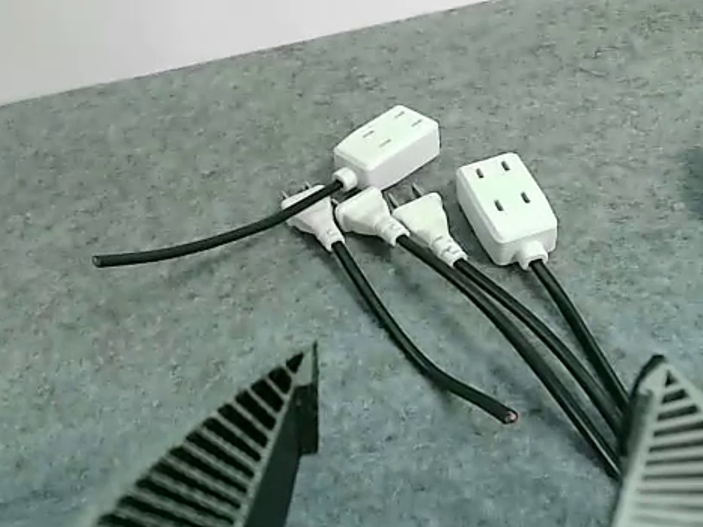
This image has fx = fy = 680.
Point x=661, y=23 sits 39 centimetres from the camera.
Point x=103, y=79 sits 45 centimetres from the camera.
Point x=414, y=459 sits 24 centimetres from the camera.
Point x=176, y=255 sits 29 centimetres from the camera.
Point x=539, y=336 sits 25 centimetres from the camera.
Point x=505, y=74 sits 38 centimetres from the camera.
